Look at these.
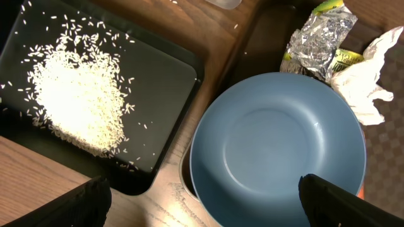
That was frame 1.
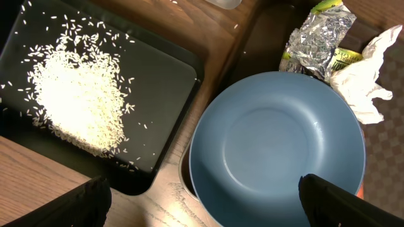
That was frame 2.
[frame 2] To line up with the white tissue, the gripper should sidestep right.
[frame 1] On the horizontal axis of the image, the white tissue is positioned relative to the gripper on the right.
